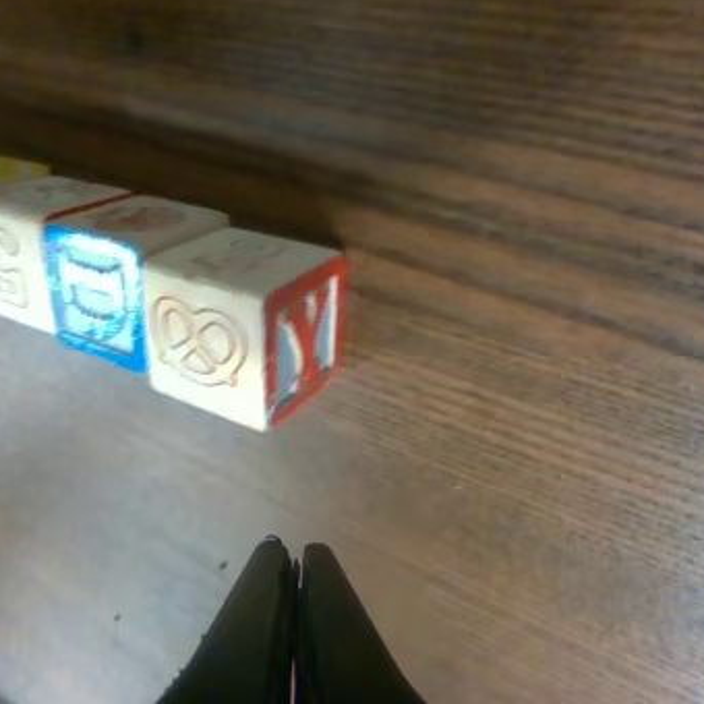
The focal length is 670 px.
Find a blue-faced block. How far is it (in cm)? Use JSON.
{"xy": [100, 241], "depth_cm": 13.7}
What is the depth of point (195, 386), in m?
0.14
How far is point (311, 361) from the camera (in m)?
0.14
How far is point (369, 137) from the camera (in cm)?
13.0
